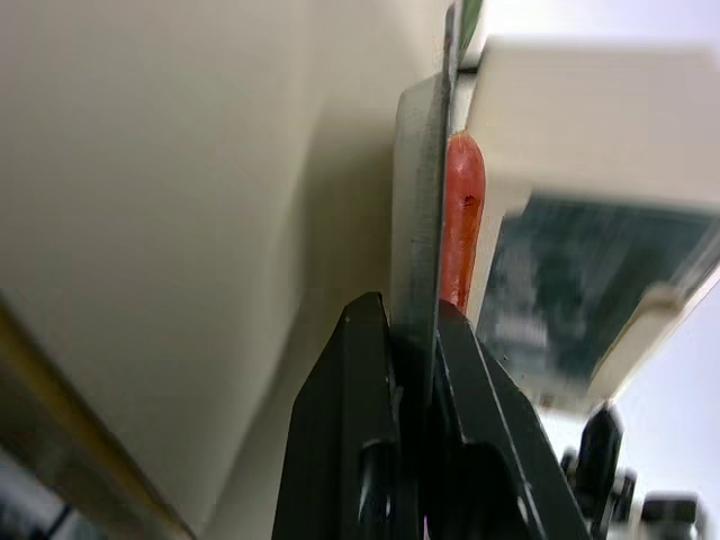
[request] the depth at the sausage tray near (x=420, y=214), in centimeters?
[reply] 7cm.
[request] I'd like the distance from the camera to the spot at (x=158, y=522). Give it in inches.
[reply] 3in.
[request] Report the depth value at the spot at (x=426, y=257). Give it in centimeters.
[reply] 6cm.
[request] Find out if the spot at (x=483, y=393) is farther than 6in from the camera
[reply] No.
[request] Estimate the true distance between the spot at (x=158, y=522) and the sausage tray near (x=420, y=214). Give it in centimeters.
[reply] 6cm.
